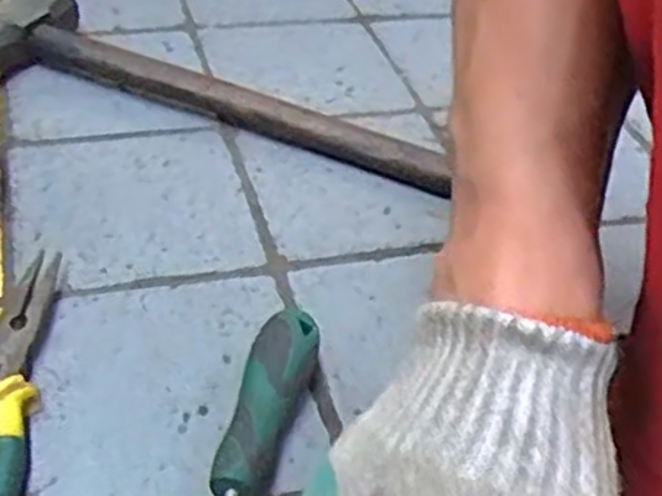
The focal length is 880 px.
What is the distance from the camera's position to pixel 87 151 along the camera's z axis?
0.595 metres

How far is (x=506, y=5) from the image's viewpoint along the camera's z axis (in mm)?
298

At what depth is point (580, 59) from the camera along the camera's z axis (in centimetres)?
28.0

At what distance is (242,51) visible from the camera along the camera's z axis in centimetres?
71.5

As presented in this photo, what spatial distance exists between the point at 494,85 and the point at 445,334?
0.285 ft

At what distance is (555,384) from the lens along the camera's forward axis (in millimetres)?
241

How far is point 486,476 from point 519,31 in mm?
146

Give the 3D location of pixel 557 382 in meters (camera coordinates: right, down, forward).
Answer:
(0.062, 0.037, 0.242)

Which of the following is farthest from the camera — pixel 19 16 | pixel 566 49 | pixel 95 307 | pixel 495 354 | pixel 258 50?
pixel 258 50

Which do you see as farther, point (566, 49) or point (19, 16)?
point (19, 16)

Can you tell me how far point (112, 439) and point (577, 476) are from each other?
253mm

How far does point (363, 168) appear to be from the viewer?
604 millimetres

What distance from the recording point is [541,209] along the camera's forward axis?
0.848 feet

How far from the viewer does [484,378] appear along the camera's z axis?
24.2 cm

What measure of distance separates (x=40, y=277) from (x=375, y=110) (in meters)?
0.299

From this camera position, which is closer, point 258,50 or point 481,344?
point 481,344

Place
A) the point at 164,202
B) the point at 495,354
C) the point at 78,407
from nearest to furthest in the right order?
the point at 495,354 < the point at 78,407 < the point at 164,202

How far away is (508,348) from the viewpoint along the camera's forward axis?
24.4 cm

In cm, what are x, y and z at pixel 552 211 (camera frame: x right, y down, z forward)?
(6.4, -1.1, 25.8)

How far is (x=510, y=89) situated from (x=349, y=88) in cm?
41.3

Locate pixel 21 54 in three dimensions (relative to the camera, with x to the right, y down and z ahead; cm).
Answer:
(-22.5, -14.0, 64.1)

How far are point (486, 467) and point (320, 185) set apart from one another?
0.377 meters

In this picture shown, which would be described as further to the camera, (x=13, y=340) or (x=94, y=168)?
(x=94, y=168)
